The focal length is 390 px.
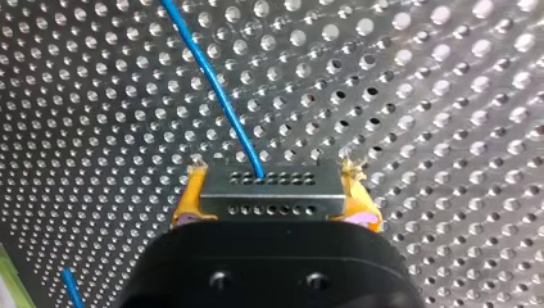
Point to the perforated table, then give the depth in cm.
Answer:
[417,96], 22.9 cm

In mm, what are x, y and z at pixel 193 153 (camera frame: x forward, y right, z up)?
(307, -64, 9)

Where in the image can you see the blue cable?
(212, 82)

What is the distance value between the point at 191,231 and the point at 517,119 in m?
0.208

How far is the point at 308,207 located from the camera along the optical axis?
4.31 inches

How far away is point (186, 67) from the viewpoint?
0.273 metres

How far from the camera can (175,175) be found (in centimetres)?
32.5

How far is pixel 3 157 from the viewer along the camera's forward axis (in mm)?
396

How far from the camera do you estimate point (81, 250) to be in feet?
1.407

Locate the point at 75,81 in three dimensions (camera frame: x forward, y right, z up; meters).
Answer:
(0.313, -0.160, 0.067)

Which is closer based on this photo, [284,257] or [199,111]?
[284,257]

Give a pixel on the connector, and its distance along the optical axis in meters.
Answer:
[270,189], 0.110 meters

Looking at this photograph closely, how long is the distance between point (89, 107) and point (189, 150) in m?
0.097

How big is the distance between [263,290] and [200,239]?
0.020 metres

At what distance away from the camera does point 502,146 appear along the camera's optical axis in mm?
228

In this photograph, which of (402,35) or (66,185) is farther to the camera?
(66,185)

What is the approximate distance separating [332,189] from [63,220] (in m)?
0.388

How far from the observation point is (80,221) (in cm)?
40.1

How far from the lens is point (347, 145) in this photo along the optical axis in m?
0.259

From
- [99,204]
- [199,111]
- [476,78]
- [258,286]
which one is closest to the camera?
[258,286]
